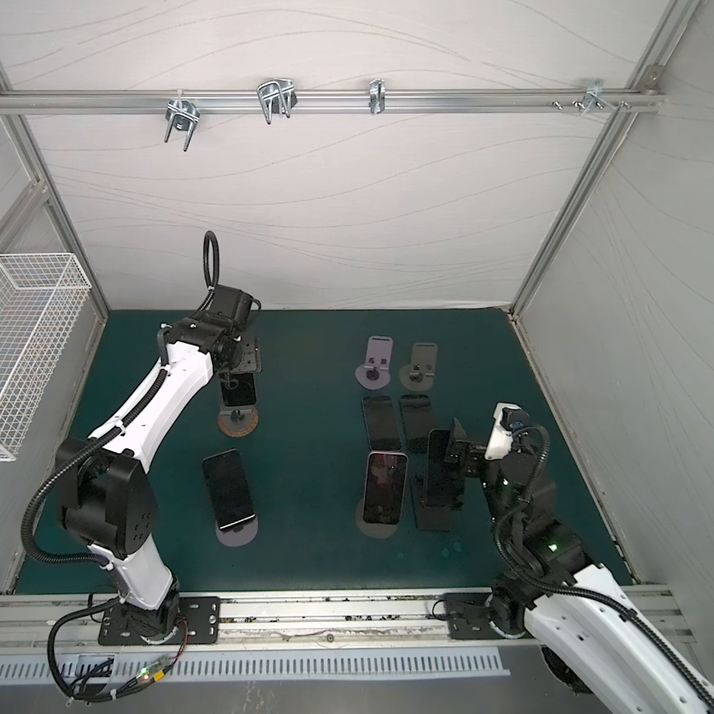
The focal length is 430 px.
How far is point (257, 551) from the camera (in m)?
0.85
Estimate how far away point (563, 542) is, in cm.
57.9
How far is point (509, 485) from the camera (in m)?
0.58
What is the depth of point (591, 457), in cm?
99.4
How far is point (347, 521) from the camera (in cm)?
86.5
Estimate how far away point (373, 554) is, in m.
0.83
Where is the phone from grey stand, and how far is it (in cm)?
(413, 407), 103.7 cm
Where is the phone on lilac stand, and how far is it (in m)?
(383, 429), 0.993 m
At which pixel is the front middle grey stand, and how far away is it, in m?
(381, 531), 0.852 m
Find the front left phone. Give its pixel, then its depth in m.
(233, 503), 0.798 m
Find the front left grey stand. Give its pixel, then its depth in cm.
(240, 536), 84.9 cm
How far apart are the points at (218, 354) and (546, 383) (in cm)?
94.6
